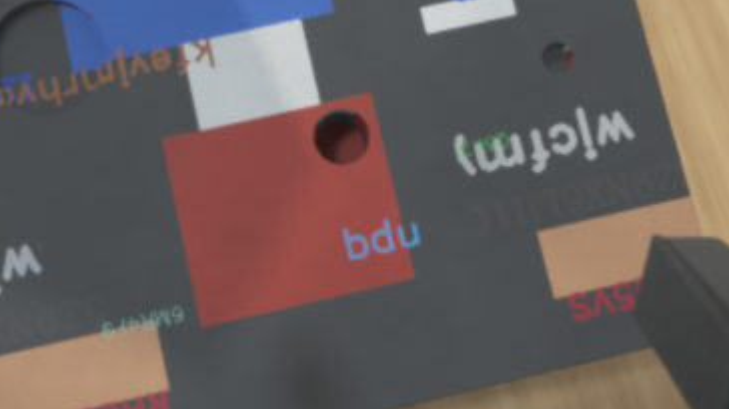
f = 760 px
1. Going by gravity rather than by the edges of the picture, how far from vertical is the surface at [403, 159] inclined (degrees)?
Approx. 90°
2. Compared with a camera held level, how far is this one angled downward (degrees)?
Approx. 83°
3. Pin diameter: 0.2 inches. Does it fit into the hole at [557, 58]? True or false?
True
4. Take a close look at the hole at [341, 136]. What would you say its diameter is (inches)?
Approx. 0.7 inches
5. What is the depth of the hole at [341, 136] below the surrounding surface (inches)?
Approx. 0.8 inches
